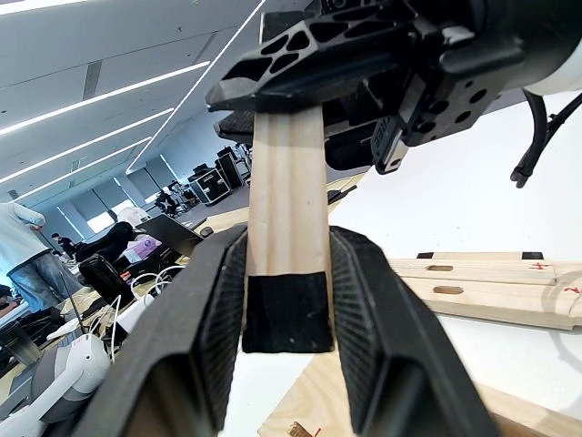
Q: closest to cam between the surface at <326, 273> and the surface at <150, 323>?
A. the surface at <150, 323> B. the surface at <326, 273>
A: A. the surface at <150, 323>
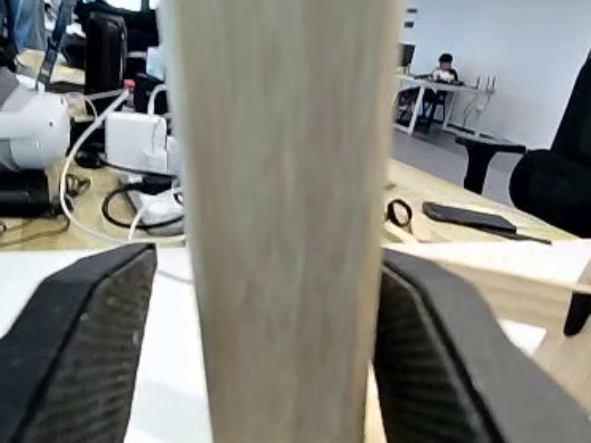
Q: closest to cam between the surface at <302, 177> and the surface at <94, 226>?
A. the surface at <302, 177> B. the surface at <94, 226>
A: A. the surface at <302, 177>
